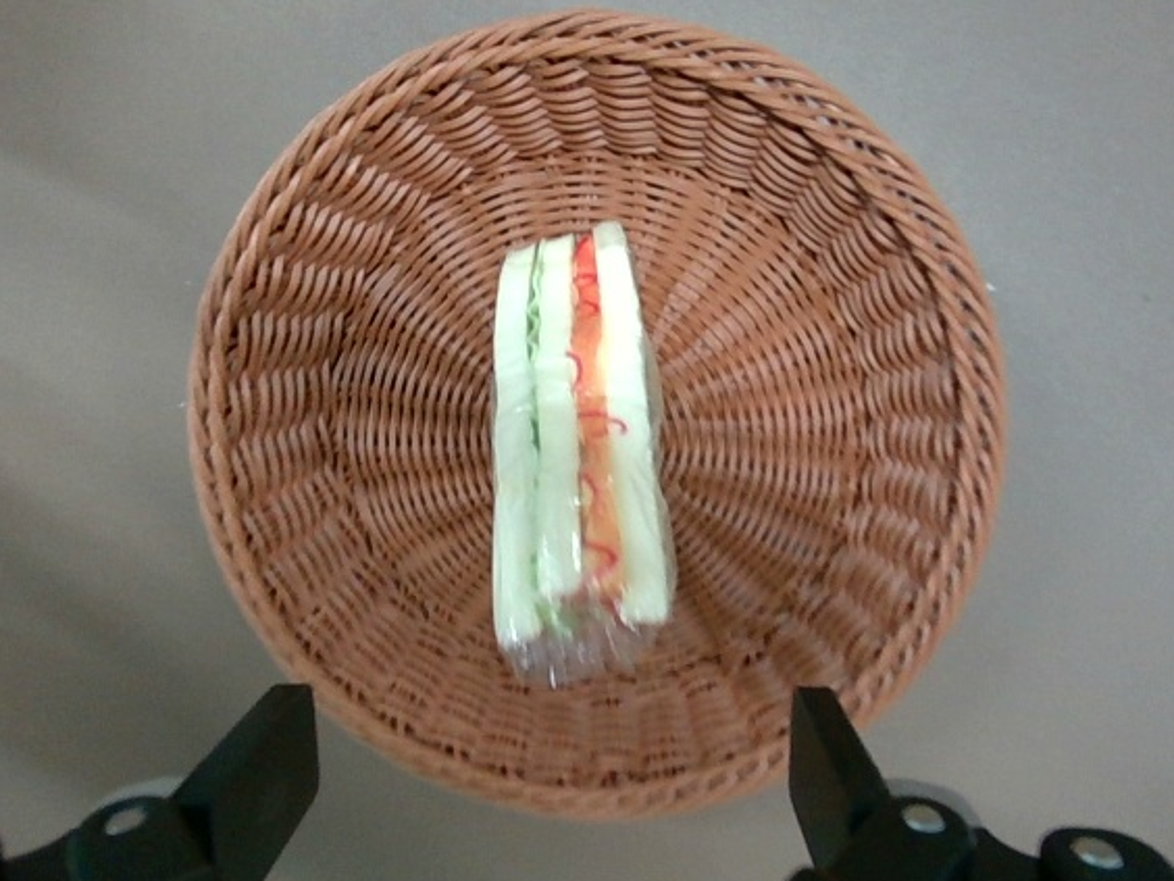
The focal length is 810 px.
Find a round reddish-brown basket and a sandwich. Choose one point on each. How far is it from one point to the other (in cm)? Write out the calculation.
Round reddish-brown basket: at (825, 344), depth: about 31.6 cm
Sandwich: at (579, 440), depth: about 24.7 cm
Offset across the image: about 10.0 cm
Depth offset = 31.6 - 24.7 = 6.9 cm
Distance = sqrt(offset across the image^2 + depth offset^2) = sqrt(10.0^2 + 6.9^2) = 12.1 cm
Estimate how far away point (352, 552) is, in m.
0.342
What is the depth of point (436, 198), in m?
0.314
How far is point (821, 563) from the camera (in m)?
0.333
